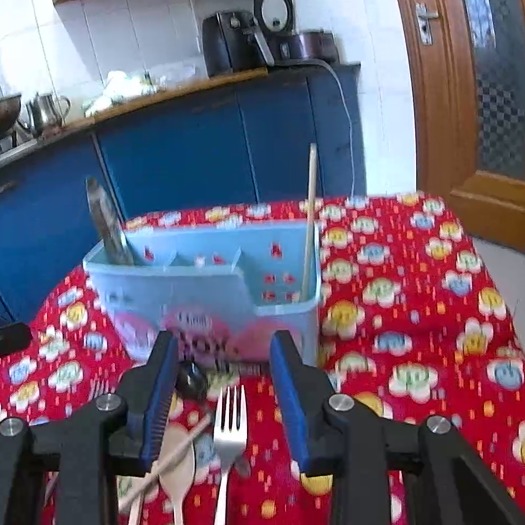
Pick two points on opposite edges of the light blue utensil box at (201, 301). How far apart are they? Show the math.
Physical span ≈ 11.7 cm
Endpoints: (201, 227), (202, 364)
Span in the image = √((202 - 201)² + (364 - 227)²) = 137 px
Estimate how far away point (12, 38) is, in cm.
84.9
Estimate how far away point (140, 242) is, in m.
0.309
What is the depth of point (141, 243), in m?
0.309
